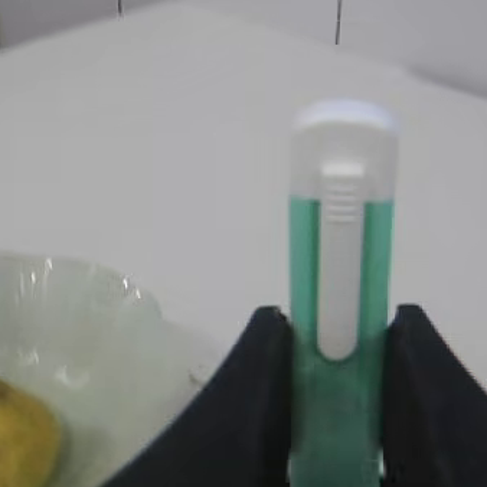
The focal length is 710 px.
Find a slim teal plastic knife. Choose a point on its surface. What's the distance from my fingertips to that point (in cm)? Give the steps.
Where the fingertips would meet: at (333, 327), depth ≈ 12.1 cm
Slim teal plastic knife: at (345, 140), depth ≈ 9.4 cm
Forward = object depth - fingertip depth = 9.4 - 12.1 = -2.7 cm
Right of the fingertips ≈ 0.2 cm
Down from the fingertips ≈ -3.1 cm
Straight-line distance = sqrt(forward^2 + right^2 + down^2) = sqrt((-2.7)^2 + 0.2^2 + (-3.1)^2) = 4.1 cm
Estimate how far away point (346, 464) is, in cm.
11.1
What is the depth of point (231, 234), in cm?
60.5
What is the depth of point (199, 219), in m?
0.620
